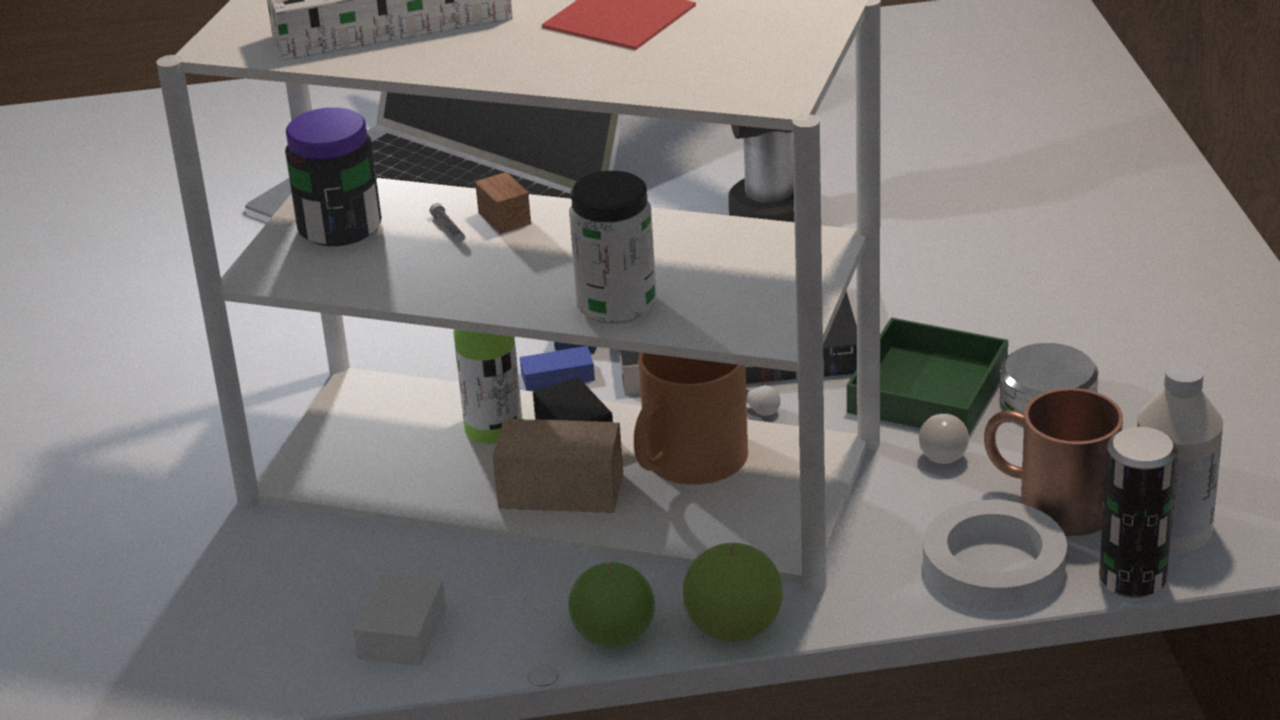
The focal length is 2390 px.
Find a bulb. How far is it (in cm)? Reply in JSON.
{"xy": [763, 400], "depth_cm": 210.9}
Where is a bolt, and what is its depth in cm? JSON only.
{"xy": [446, 221], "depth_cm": 199.5}
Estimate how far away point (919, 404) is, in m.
2.084
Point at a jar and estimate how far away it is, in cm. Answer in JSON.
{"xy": [612, 247], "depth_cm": 182.1}
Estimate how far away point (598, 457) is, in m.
1.977
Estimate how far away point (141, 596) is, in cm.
196.0
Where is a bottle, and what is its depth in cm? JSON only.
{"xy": [1195, 451], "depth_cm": 187.9}
